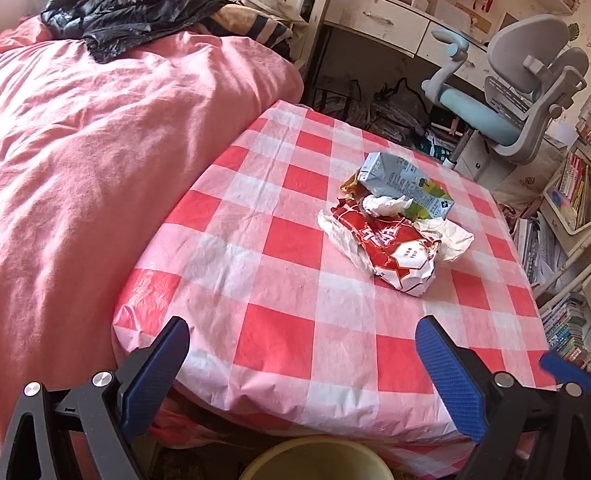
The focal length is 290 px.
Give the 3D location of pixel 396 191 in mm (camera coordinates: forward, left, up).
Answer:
(337, -124, 60)

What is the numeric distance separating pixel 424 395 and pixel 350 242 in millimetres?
162

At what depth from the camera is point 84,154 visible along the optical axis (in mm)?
212

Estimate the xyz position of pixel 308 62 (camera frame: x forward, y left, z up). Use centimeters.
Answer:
(101.6, -4.8, 72.9)

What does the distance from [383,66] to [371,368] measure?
5.621 ft

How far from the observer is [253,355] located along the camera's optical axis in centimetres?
19.2

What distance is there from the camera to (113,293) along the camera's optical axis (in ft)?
0.63

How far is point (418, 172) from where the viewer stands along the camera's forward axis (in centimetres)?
32.9

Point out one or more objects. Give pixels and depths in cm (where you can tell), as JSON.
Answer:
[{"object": "grey-blue desk chair", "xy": [512, 91], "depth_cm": 60.7}, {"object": "black bag", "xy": [126, 13]}, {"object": "flattened grey-green carton", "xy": [404, 179], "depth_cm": 33.3}, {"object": "crumpled red-and-white snack wrapper", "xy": [388, 246], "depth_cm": 27.9}, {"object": "pink duvet", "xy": [69, 161], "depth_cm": 20.1}, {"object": "red-checked table", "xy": [294, 290], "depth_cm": 24.3}]

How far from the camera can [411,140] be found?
1.46 metres

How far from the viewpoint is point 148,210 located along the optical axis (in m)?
0.24

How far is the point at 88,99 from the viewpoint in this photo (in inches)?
10.58

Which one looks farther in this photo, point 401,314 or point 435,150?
point 435,150

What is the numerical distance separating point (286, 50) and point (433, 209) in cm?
74.9

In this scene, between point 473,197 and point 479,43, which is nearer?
point 473,197

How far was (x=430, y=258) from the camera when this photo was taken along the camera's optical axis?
0.839 feet

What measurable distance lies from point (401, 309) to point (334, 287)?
0.07 m

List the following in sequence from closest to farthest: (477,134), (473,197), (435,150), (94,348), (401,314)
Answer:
(94,348), (401,314), (473,197), (477,134), (435,150)
